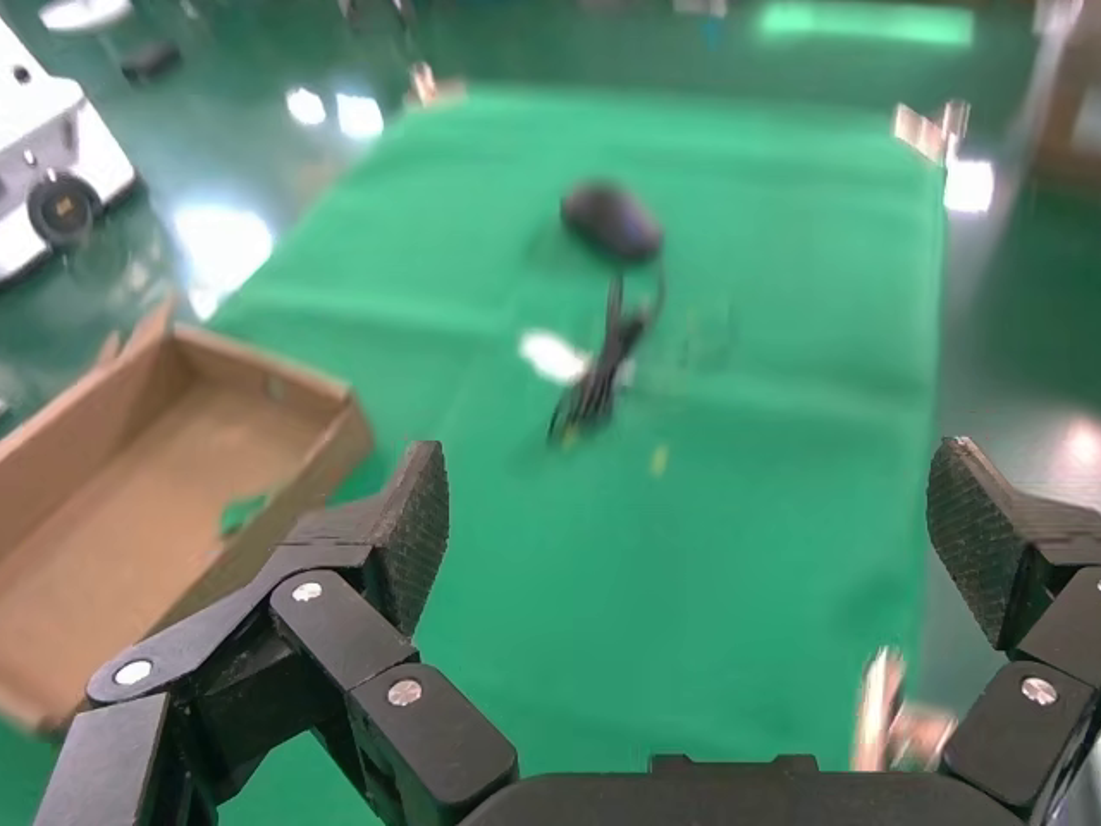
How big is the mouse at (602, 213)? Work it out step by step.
Actual size ≈ 9.5 cm
Opposite edges: (572, 190), (655, 254)
Size in the image = √((655 - 572)² + (254 - 190)²) = 105 px
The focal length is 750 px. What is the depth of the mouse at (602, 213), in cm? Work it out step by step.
Depth = focal length × actual size / size in the image = 750 × 9.5 / 105 = 67.9 cm
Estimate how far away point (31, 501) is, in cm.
49.4
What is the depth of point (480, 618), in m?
0.444
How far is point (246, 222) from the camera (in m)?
2.203
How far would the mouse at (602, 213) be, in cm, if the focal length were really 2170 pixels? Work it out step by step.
Depth = focal length × actual size / size in the image = 2170 × 9.5 / 105 = 196.3 cm
